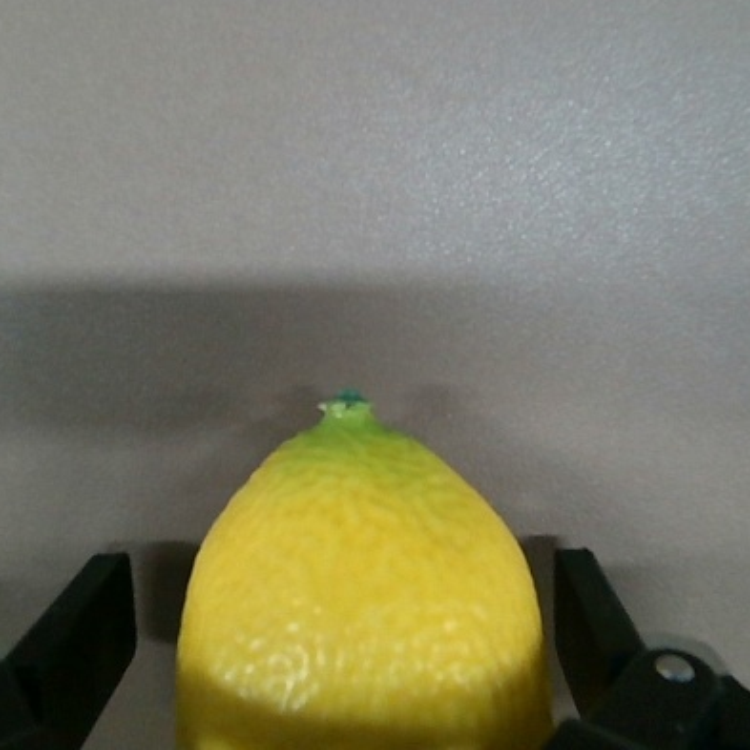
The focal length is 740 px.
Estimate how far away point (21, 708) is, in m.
0.098
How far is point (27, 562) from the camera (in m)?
0.149
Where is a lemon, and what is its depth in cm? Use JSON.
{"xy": [361, 615], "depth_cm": 9.6}
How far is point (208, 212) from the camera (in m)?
0.145
